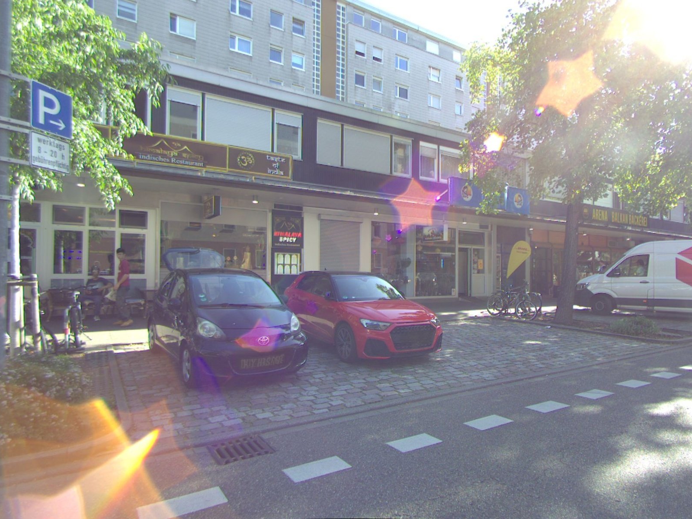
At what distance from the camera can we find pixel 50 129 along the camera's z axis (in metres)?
4.10

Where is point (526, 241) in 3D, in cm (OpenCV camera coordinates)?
(909, -90, 2123)

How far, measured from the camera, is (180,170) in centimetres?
1081

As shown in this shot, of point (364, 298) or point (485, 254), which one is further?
point (485, 254)

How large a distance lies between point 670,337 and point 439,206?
26.4ft

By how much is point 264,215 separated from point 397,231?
602cm

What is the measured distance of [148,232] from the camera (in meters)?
12.4

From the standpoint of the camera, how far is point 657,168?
17.9 metres

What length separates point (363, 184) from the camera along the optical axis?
1611 cm

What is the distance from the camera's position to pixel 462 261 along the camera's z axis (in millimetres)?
21071

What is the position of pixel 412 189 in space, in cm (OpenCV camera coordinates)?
(274, -277, 1744)

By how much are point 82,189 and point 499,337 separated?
11111 millimetres

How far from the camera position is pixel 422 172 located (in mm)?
18479

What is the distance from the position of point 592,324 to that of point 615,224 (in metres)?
18.0

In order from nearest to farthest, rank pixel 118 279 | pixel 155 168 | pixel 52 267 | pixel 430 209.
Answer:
pixel 118 279 < pixel 52 267 < pixel 155 168 < pixel 430 209

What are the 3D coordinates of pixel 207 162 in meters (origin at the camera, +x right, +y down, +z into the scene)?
(-3.59, -2.44, 11.24)

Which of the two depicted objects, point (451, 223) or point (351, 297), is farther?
point (451, 223)

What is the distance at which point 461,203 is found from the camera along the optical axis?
1591 centimetres

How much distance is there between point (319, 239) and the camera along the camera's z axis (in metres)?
15.2

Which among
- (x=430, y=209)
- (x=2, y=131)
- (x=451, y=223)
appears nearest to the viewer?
(x=2, y=131)

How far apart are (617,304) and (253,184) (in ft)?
41.4

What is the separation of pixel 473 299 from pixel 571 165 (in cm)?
772

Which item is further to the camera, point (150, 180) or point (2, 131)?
point (150, 180)
